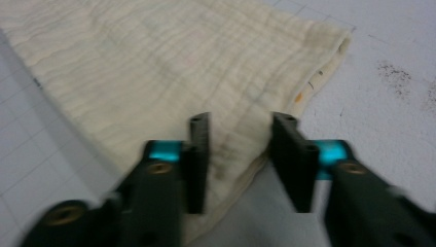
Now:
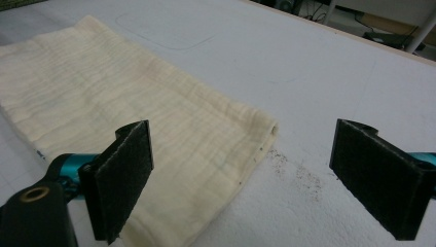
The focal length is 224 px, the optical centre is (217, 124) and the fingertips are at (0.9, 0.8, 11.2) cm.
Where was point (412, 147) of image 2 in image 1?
out of view
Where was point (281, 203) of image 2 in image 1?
[410, 133]
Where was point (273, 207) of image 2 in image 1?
[398, 138]
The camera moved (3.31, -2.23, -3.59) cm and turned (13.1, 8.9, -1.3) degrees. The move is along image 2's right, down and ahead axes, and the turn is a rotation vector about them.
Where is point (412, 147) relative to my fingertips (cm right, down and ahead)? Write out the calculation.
In image 1: out of view, so can't triangulate
Depth by eye ≈ 20.2 cm
Right of the camera ≈ 17.9 cm
Down from the camera ≈ 2.2 cm
From the fingertips = (right, down, depth) - fingertips = (17.9, 2.2, 20.2) - (0.9, 0.8, 11.2) = (17.0, 1.4, 9.0) cm
Is that point where the fingertips would close? no
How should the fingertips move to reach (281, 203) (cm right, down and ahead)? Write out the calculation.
In image 1: (410, 133)
Lens distortion: small
Corrected for the turn = (410, 133) rotated by (-13.1, -8.9, 1.3) degrees = (361, 186)
Parallax in x = 361 - 281 = 80 px
Pixels from centre = 361 - 217 = 144 px
Depth = (focal length * move right - pixels from centre * move ahead) / parallax = (224 * 3.31 - 144 * (-3.59)) / 80 = (741.44 - (-516.96)) / 80 = 1258.4 / 80 = 15.7 cm
Right of the camera = (x - centre x) * depth / focal length = (281 - 217) * 15.7 / 224 = 4.5 cm
Down from the camera = (y - centre y) * depth / focal length = (203 - 124) * 15.7 / 224 = 5.5 cm
From the fingertips = (right, down, depth) - fingertips = (4.5, 5.5, 15.7) - (0.9, 0.8, 11.2) = (3.6, 4.7, 4.5) cm
Is that point where the fingertips would close? no
